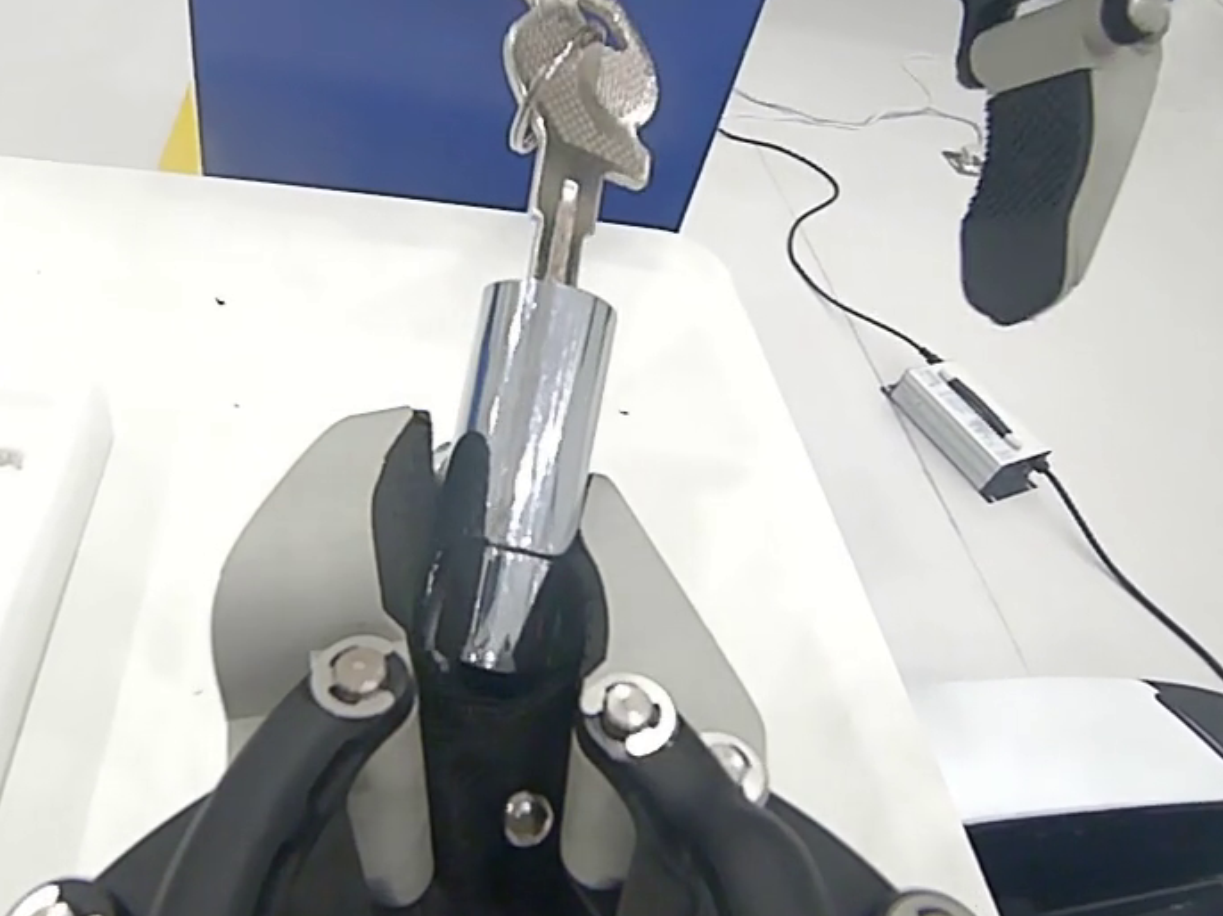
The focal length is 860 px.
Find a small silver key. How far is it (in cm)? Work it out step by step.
Position in the image: (582, 77)
Edges: (514, 119), (653, 111)
Span in pixels = sqrt((653 - 514)^2 + (119 - 111)^2) = 139 px
Real span: about 2.1 cm
Distance from the camera = focal length * real span / span in pixels = 860 * 2.1 / 139 = 13.0 cm
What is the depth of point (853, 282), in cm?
185.2
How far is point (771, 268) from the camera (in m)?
1.828
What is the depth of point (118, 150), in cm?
165.4
